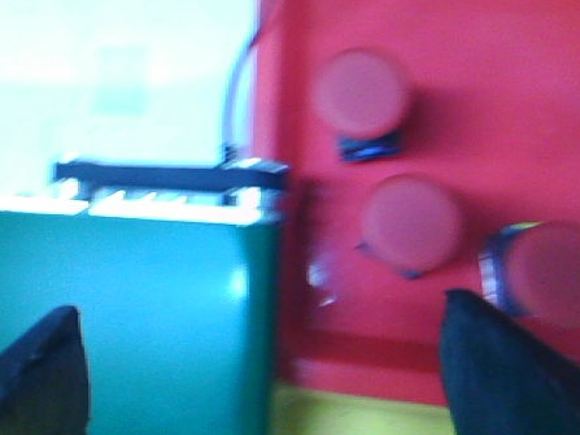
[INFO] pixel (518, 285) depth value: 24.1 centimeters
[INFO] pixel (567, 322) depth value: 23.8 centimeters
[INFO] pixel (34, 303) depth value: 26.7 centimeters
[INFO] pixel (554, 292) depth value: 23.9 centimeters
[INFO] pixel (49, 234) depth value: 26.8 centimeters
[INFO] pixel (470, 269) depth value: 31.6 centimeters
